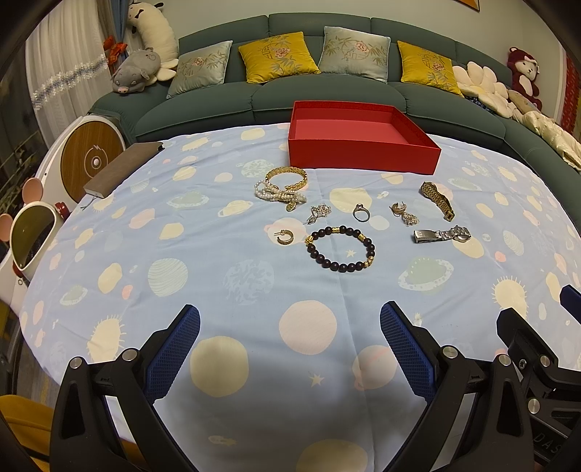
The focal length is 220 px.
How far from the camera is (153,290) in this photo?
202 millimetres

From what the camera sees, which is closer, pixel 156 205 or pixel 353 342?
pixel 353 342

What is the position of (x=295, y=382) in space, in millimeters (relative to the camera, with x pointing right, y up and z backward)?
(3, -102, -144)

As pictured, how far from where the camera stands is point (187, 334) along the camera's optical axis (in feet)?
0.31

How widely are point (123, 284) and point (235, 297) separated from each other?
0.481 ft

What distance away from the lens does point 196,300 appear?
194mm

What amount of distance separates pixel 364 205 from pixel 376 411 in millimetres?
223

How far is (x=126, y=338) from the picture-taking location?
6.43 inches

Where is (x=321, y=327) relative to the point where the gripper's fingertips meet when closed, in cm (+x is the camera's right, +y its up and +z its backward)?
(2.4, -3.2, -4.2)

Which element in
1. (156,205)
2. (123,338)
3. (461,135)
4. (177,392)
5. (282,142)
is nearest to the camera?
(177,392)

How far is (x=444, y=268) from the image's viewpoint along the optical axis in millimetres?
196

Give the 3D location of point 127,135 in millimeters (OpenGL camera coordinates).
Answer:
(-945, 623, -924)

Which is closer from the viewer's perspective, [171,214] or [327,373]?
[327,373]

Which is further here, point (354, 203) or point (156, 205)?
point (156, 205)

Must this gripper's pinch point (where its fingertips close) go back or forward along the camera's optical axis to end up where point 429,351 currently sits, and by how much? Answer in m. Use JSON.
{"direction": "back", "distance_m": 0.065}

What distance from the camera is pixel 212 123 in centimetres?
90.2

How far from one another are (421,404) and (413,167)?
12.52 inches

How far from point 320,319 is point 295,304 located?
0.03m

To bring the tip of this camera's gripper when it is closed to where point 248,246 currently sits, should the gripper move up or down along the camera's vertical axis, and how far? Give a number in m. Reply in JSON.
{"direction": "up", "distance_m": 0.032}

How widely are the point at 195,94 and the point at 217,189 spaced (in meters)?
1.05

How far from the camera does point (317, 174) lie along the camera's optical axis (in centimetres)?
31.3

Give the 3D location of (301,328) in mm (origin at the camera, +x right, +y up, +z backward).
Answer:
(8, -68, -173)

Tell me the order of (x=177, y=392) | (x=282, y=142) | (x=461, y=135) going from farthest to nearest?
1. (x=461, y=135)
2. (x=282, y=142)
3. (x=177, y=392)

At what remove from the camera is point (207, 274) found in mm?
213

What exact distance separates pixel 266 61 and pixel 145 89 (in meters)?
0.76

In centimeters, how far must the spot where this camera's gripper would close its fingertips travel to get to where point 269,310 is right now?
6.1

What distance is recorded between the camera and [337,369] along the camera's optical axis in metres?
0.15
